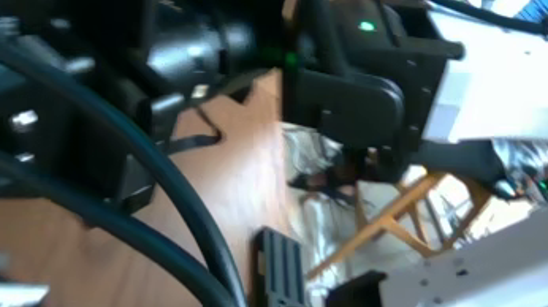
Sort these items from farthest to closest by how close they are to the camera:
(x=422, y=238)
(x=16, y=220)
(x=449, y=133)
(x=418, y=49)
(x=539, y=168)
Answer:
(x=422, y=238) > (x=539, y=168) > (x=16, y=220) > (x=449, y=133) > (x=418, y=49)

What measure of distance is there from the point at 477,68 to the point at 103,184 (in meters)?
0.16

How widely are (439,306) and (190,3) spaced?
280 mm

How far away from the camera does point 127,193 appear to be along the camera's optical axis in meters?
0.19

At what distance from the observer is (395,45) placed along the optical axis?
226 millimetres

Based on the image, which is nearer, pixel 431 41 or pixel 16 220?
pixel 431 41

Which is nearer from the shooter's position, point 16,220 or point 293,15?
point 293,15

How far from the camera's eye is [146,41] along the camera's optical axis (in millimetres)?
175

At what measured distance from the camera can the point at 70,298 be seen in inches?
16.80

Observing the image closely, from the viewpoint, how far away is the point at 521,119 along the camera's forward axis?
9.71 inches

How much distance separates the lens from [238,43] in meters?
0.22

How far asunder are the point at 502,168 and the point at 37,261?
5.627 feet

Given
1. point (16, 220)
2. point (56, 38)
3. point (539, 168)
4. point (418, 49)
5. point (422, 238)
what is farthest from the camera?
point (422, 238)

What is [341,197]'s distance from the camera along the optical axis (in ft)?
7.44

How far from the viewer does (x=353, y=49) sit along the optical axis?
0.23m

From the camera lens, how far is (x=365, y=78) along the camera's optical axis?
0.22m

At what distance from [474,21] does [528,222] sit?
0.18 metres

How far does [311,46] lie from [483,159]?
1.73 metres

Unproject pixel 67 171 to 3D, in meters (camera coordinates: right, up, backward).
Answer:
(-0.076, -0.007, -0.188)

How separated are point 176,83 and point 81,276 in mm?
310

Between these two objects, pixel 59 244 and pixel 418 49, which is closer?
pixel 418 49

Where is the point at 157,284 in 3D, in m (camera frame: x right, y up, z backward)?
(-0.114, -0.127, -0.498)

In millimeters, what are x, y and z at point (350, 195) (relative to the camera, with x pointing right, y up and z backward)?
(327, -180, -2221)
